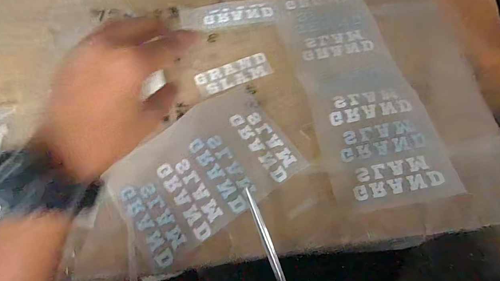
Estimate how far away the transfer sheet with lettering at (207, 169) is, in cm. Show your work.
Edges: (129, 241), (276, 125)
Real size ≈ 19.0 cm
Size in pixels = √((276 − 129)² + (241 − 125)²) = 187 px
Focal length ≈ 290 px
Depth = focal length × real size ÷ size in pixels = 290 × 19.0 ÷ 187 = 29.5 cm
